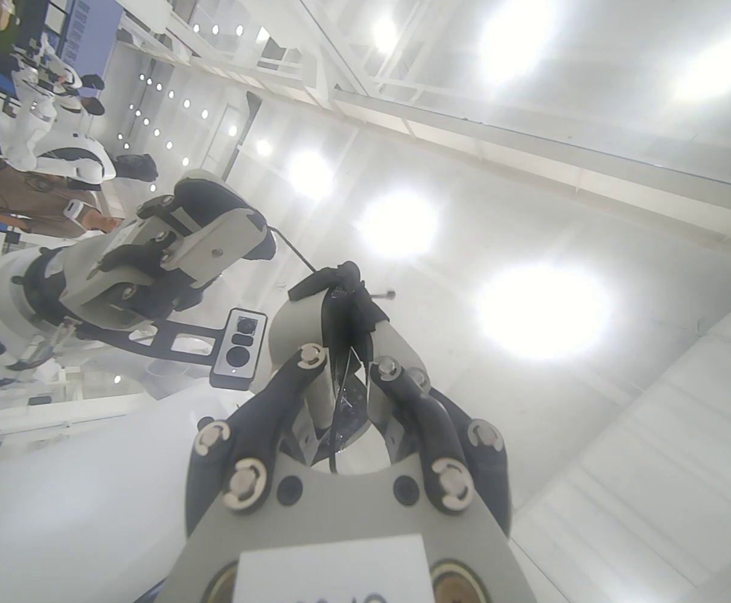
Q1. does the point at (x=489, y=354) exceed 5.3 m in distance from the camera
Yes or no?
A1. no

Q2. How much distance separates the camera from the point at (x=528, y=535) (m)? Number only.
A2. 3.5

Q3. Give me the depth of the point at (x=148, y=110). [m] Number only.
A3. 5.6

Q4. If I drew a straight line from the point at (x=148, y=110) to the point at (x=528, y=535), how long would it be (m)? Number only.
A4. 10.0

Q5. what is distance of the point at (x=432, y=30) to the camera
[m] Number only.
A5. 3.8

